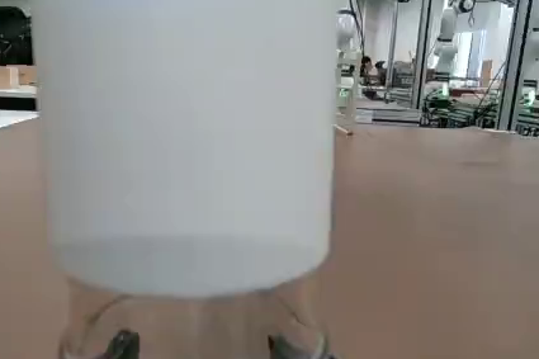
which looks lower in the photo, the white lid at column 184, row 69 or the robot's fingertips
In the photo, the robot's fingertips appear lower than the white lid at column 184, row 69.
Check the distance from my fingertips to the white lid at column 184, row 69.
I'd put it at 96 millimetres.
